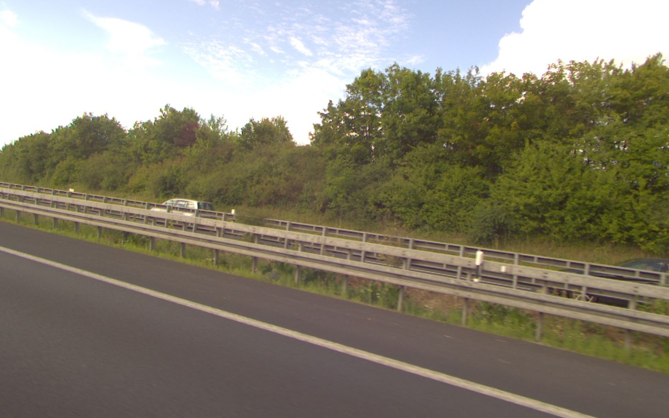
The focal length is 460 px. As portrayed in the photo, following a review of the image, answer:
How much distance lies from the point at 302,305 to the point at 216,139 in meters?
49.6

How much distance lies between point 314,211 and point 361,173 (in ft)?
16.8

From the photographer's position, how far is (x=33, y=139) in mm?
77663

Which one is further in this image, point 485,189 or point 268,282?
point 485,189

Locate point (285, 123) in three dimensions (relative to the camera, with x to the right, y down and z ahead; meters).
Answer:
(-5.73, -9.60, 53.81)

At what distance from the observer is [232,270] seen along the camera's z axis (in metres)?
11.6

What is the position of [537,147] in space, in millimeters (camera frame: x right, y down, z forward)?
(13105, -3812, 30405)

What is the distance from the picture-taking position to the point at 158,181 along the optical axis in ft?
158

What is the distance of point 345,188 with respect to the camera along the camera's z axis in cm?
3548

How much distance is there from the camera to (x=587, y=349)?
25.8 ft

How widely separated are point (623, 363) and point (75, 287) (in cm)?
851

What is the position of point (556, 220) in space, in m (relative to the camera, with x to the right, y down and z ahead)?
(12.96, 0.66, 27.36)

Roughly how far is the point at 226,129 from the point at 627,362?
5189 centimetres

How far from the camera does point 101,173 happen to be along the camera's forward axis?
56427 millimetres

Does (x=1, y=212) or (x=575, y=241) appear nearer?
(x=1, y=212)

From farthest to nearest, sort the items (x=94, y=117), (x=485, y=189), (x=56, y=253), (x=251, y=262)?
(x=94, y=117)
(x=485, y=189)
(x=251, y=262)
(x=56, y=253)

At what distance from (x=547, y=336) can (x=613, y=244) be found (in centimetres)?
2188

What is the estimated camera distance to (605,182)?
27259 mm

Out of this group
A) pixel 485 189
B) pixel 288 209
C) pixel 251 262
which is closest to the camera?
pixel 251 262

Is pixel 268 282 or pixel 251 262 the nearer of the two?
pixel 268 282

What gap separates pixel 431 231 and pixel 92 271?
25825 millimetres

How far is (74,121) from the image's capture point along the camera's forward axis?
67.4 metres

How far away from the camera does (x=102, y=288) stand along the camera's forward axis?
23.2 ft
